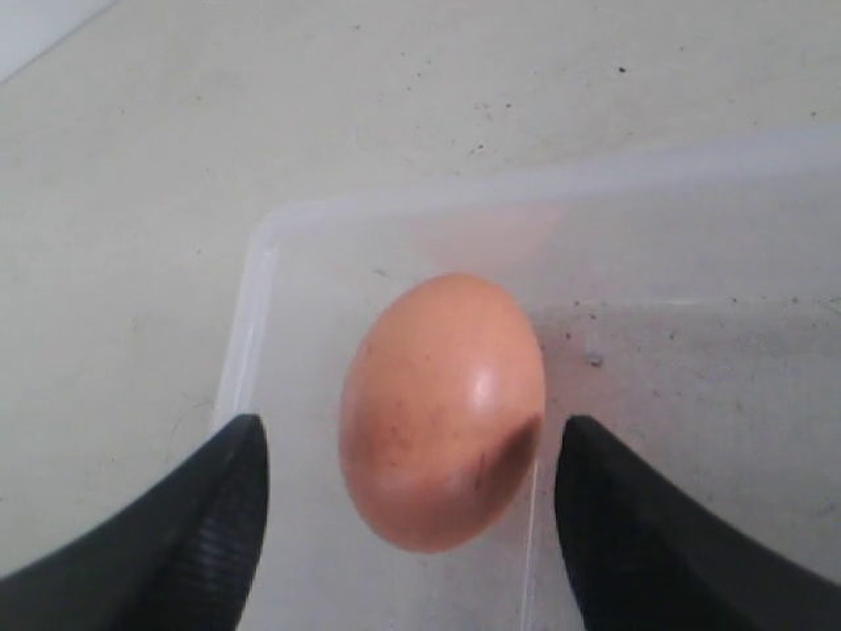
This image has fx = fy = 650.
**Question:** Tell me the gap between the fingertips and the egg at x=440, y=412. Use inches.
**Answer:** 0.4in

